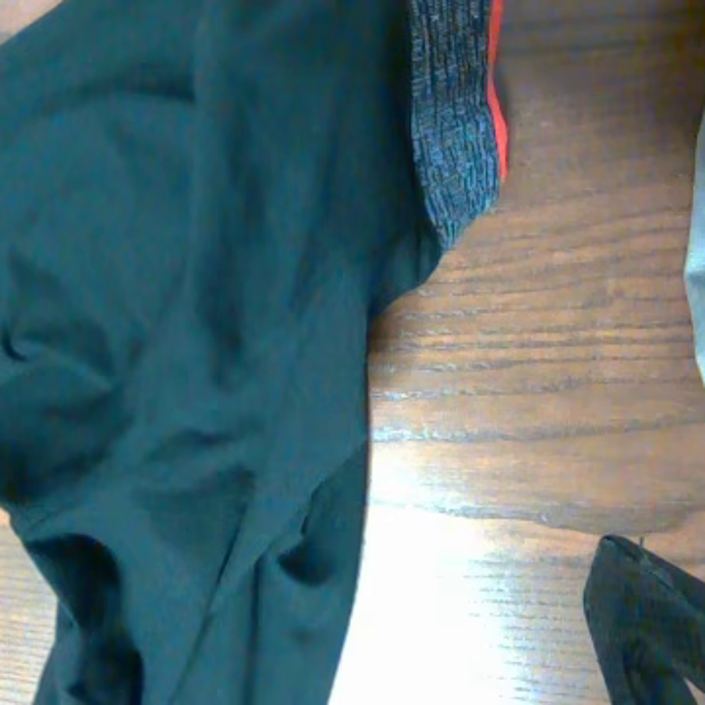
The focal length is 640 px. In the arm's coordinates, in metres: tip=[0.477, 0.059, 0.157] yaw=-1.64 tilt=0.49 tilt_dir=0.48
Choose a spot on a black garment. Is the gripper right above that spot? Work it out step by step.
Black garment: pixel (73, 281)
Where the gripper would land: (386, 429)
Offset right in the image: about -0.138 m
Offset up in the image: about 0.062 m
Image right, in the arm's axes = (cos(yaw), sin(yaw)) = (cos(-1.64), sin(-1.64)) = (-0.069, -0.998)
Image up, in the arm's axes = (-sin(yaw), cos(yaw)) = (0.998, -0.069)
Move = offset right * image right + offset up * image up = -0.138 * (-0.069, -0.998) + 0.062 * (0.998, -0.069) = (0.071, 0.133) m
New position = tip + move = (0.477, 0.059) + (0.071, 0.133) = (0.548, 0.192) m
Distance to move = sqrt(0.071^2 + 0.133^2) = 0.151 m
Lined up (within 0.02 m)? 0.151 >= 0.02, so no
